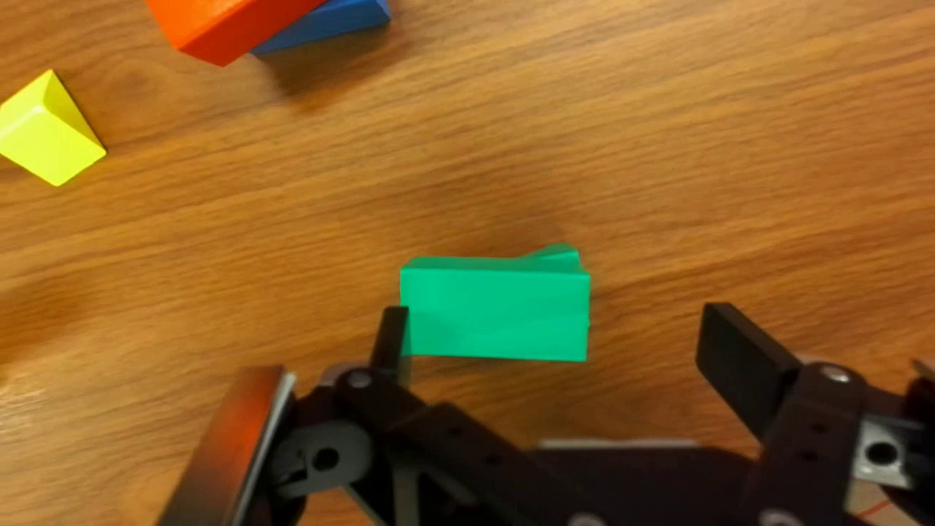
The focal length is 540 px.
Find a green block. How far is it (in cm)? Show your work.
Position in the image: (498, 307)
Endpoints: (401, 302), (589, 302)
Span in the image = 589 - 401 = 188 px
True span ≈ 6.0 cm
Depth = focal length * true span / span in the image = 540 * 6.0 / 188 = 17.2 cm
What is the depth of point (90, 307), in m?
0.249
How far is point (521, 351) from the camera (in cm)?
17.4
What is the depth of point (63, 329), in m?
0.252
